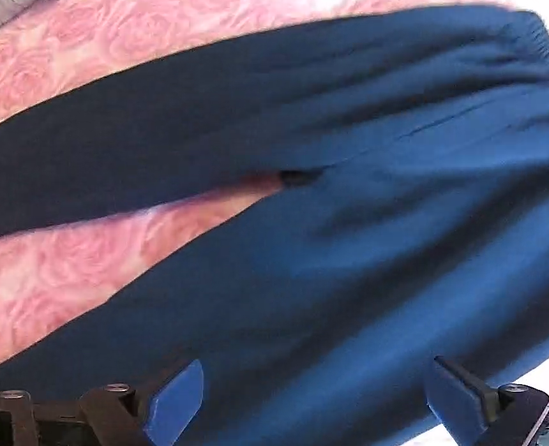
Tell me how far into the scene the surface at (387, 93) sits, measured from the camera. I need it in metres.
about 0.399 metres
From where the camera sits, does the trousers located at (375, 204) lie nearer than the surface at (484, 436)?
no
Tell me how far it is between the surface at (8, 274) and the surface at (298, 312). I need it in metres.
about 0.297 metres
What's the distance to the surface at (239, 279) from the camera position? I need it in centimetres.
about 35.3 centimetres
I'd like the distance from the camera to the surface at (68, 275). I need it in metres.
about 0.397 metres
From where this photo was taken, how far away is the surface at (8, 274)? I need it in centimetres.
about 41.6 centimetres
